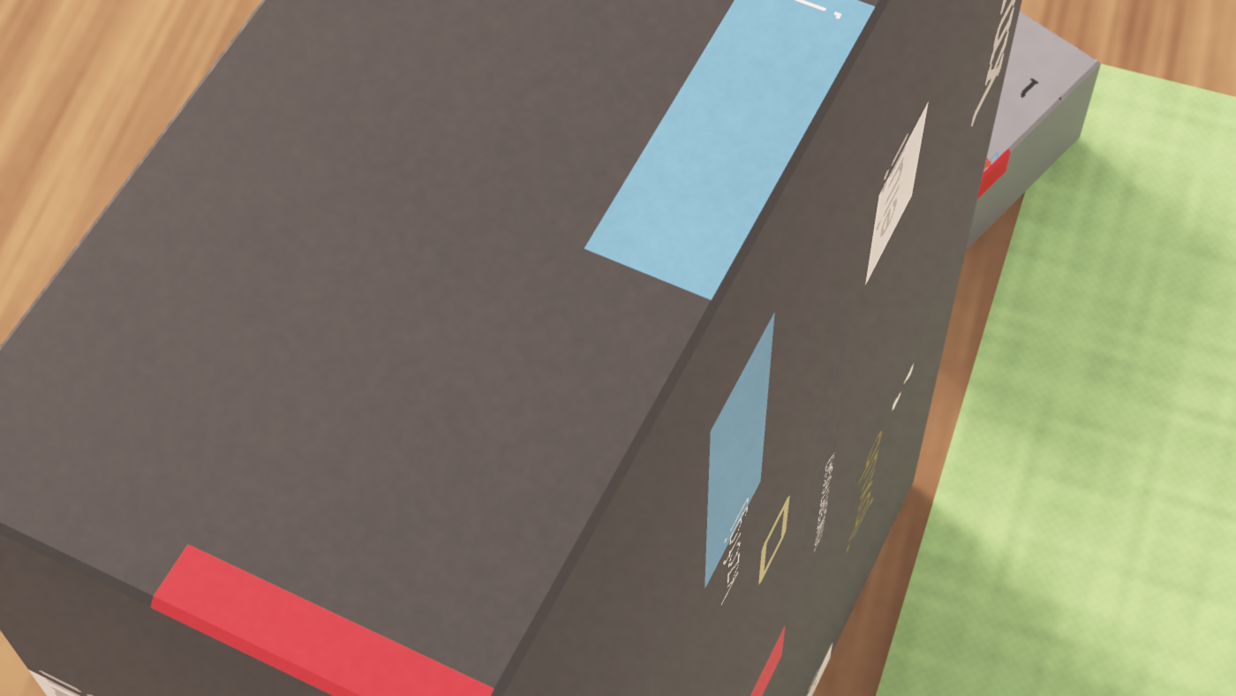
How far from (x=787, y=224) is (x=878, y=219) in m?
0.055

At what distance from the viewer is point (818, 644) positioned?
39.3 centimetres

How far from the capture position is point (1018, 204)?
0.482 m

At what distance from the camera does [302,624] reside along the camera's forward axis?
0.177 metres

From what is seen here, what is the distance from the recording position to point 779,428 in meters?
0.253

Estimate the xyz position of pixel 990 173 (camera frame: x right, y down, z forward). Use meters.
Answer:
(0.083, -0.039, 0.452)

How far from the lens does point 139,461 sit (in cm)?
18.5

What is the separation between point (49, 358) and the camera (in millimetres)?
191

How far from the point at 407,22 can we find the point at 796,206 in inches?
1.77

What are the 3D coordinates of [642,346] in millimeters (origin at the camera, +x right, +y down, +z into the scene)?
(2, 0, 191)

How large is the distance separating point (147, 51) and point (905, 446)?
0.229 m

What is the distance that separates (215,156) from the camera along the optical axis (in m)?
0.203

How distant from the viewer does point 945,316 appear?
1.234ft

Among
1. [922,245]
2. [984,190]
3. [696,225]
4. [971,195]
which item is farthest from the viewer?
[984,190]

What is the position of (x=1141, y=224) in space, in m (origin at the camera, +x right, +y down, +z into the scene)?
(0.124, -0.029, 0.478)

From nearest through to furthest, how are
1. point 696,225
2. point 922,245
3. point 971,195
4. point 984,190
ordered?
point 696,225
point 922,245
point 971,195
point 984,190

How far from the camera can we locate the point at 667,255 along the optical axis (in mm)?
196

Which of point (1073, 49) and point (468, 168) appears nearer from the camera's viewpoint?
point (468, 168)

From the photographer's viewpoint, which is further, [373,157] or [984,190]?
[984,190]

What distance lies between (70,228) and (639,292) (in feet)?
1.052

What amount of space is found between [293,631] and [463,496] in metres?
0.019

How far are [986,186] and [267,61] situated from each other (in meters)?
0.274

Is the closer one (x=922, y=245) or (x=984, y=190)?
(x=922, y=245)
